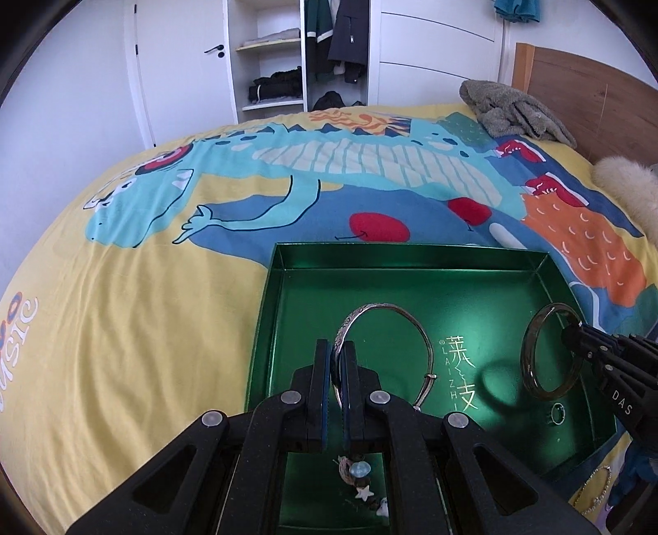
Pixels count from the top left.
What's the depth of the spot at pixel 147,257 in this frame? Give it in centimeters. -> 25.2
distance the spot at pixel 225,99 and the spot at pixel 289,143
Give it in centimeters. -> 158.0
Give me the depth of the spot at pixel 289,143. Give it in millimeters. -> 477
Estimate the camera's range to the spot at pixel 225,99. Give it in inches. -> 55.3
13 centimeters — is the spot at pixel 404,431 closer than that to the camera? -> Yes.
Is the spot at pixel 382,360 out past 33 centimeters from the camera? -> No.
